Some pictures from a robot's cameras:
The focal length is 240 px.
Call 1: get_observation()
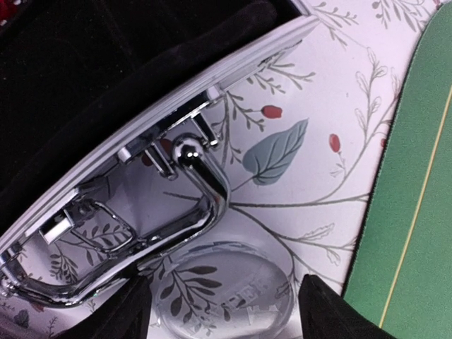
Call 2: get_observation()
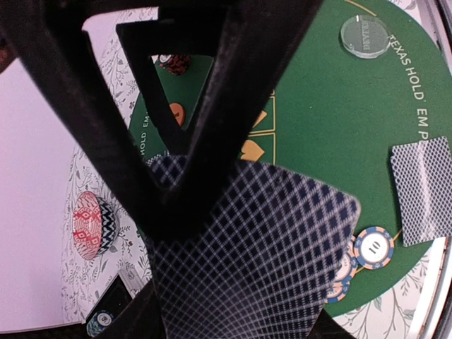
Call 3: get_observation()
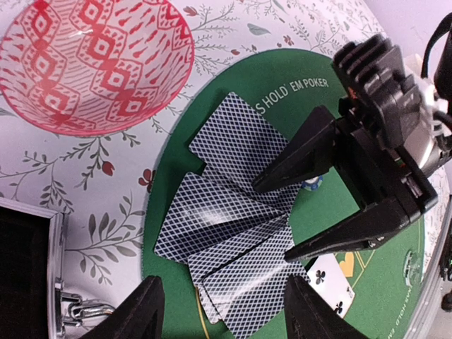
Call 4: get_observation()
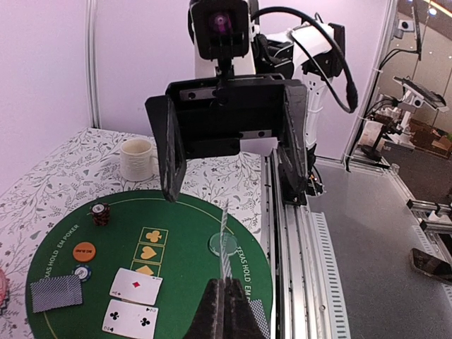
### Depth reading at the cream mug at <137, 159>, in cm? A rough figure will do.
59 cm

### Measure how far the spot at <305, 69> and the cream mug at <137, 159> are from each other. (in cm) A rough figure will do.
46 cm

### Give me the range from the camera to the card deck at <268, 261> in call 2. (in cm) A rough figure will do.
6 cm

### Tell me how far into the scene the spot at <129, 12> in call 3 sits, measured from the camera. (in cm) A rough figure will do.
14 cm

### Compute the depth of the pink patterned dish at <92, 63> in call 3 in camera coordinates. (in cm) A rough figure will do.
15 cm

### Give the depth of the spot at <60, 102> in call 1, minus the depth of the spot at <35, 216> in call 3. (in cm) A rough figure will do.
-2 cm

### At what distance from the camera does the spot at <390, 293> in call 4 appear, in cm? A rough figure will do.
39 cm

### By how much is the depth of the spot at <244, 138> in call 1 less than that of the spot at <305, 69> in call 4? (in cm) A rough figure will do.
39 cm

